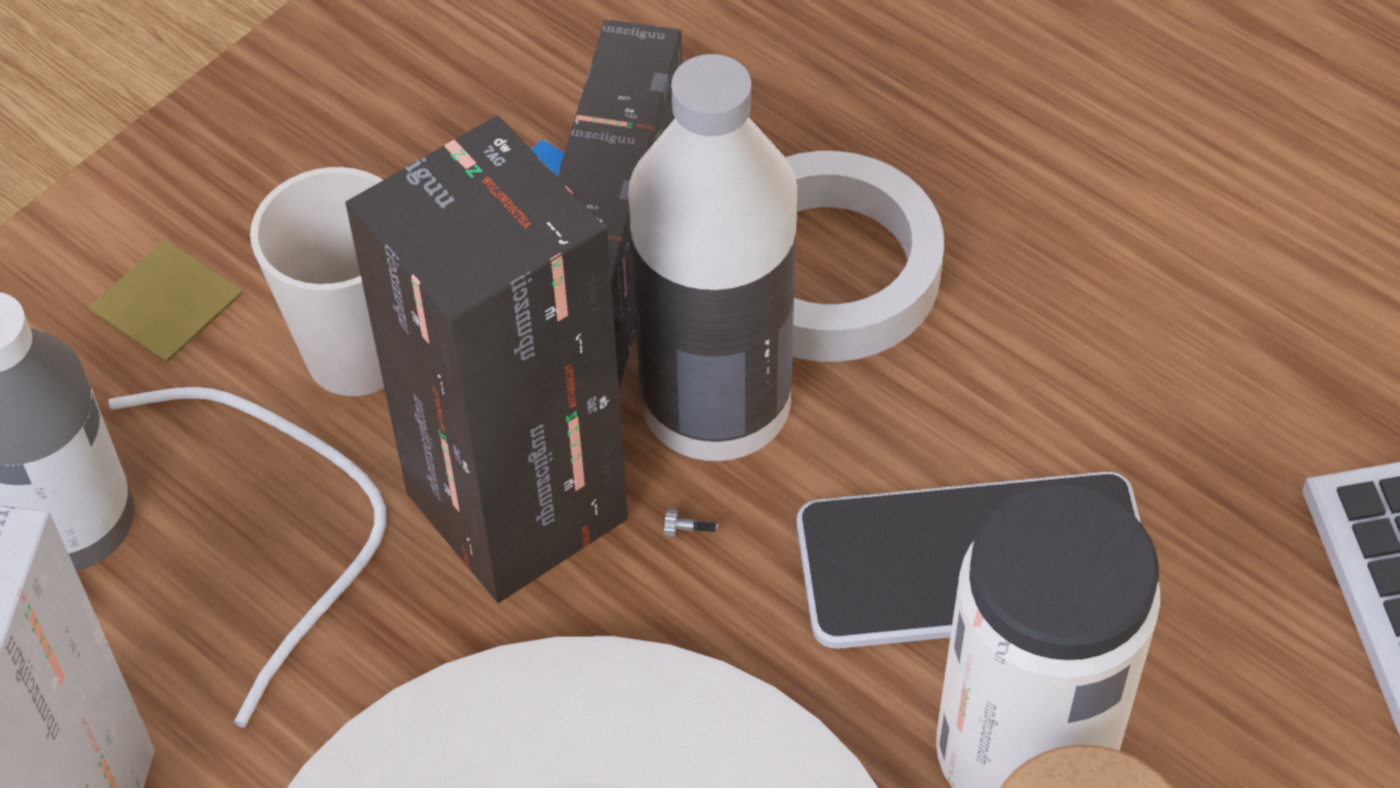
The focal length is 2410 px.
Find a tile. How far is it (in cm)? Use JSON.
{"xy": [165, 301], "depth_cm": 111.4}
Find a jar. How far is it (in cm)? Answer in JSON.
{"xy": [1046, 632], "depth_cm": 83.9}
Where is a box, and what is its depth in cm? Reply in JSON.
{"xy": [496, 353], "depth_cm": 88.9}
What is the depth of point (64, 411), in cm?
95.9
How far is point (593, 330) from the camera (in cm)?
92.2
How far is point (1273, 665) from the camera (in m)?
1.000
